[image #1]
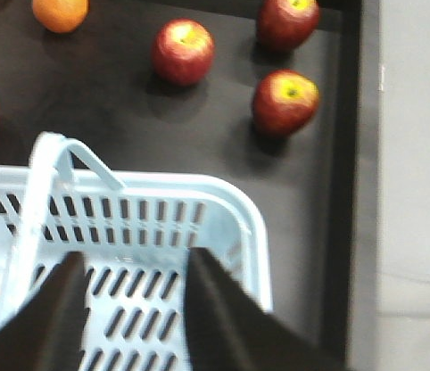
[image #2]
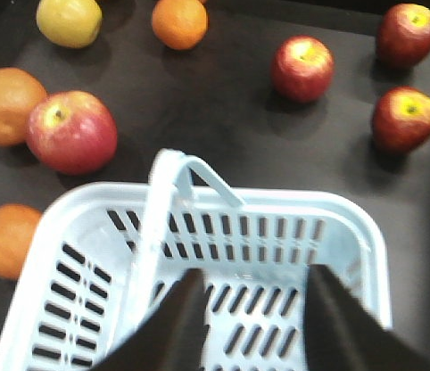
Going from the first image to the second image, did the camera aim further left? yes
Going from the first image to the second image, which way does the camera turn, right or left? left
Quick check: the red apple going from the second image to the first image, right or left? left
